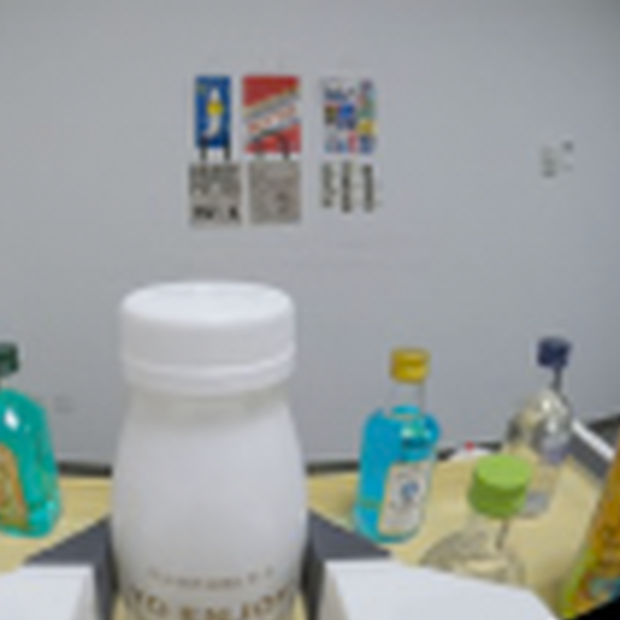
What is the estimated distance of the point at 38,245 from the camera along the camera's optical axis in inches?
69.38

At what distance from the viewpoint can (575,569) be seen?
0.174 m

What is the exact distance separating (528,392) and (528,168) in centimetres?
103.3

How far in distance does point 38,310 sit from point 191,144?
887 mm

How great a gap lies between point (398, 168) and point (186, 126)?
2.731ft

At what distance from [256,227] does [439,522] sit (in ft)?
5.640

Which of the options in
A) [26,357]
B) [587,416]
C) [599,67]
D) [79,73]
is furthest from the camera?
[587,416]

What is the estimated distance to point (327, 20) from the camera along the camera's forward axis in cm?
177.5

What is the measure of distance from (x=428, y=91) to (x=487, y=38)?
416 mm

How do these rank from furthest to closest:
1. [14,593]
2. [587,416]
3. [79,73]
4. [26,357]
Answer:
[587,416] > [26,357] > [79,73] > [14,593]

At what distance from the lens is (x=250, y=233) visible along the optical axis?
6.263ft

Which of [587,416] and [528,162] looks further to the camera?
[587,416]

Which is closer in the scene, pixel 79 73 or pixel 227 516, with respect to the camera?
pixel 227 516

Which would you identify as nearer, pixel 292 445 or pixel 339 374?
pixel 292 445

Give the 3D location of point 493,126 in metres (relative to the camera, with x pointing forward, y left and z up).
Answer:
(1.995, -0.808, 0.740)

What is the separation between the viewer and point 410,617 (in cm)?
8.2

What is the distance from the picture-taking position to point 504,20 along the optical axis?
1.908 metres

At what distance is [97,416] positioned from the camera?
1970mm

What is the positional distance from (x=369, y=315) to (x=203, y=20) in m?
1.317

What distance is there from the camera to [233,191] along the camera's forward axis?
186.1cm

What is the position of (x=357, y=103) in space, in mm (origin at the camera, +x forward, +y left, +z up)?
(1869, -208, 780)

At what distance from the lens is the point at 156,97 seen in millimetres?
1723

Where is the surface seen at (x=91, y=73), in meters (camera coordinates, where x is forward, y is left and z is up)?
(1.652, 0.783, 0.885)
